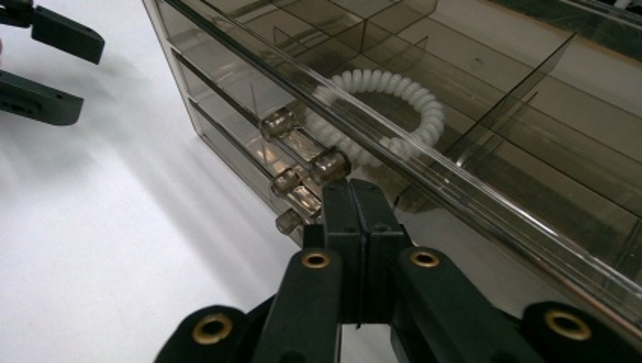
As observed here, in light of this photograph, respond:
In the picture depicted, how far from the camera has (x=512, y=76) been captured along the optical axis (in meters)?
0.181

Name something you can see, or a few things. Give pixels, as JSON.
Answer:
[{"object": "white coiled hair tie", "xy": [412, 114]}, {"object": "drawer box", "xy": [530, 152]}]

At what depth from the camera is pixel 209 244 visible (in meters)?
0.184

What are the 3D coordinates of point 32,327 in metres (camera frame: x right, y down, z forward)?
(-0.138, 0.070, 0.157)

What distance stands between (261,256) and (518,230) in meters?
0.141

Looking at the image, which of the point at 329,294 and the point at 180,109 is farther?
the point at 180,109

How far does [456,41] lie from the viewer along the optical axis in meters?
0.193

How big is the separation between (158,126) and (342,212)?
0.198 metres

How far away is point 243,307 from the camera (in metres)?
0.164

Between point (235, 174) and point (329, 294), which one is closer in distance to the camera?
point (329, 294)

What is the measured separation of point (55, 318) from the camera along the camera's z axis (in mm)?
160

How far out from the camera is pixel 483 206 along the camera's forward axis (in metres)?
0.064

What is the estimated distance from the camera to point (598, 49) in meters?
0.149

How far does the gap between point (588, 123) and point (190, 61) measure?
205 mm

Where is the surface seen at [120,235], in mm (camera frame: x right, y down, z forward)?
(-113, 30, 186)

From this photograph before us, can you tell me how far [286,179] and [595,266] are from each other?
9.3 cm

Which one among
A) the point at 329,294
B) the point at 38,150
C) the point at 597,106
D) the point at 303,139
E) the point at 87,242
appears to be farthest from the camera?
the point at 38,150

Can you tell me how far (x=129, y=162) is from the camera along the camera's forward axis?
215 millimetres
